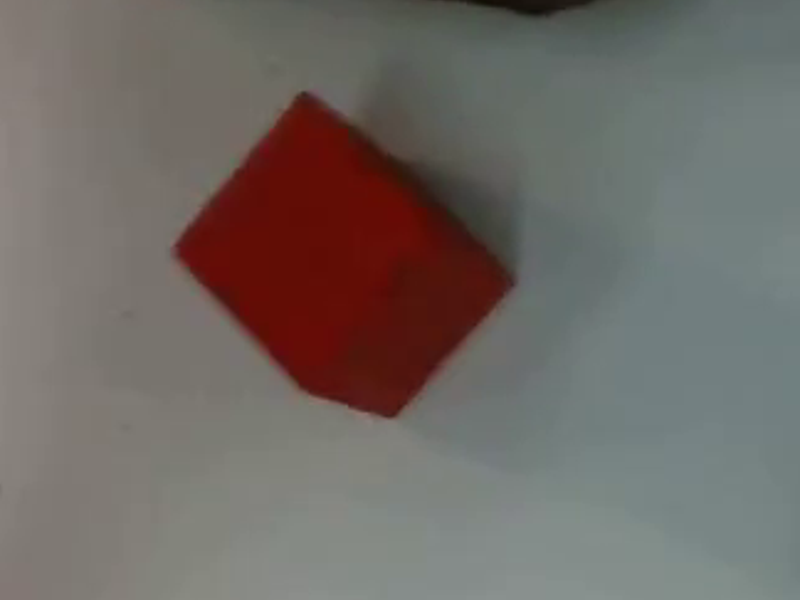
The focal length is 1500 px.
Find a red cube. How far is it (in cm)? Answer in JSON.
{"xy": [341, 267], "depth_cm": 33.9}
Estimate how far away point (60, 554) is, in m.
0.407
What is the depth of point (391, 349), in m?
0.350
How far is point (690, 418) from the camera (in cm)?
36.3
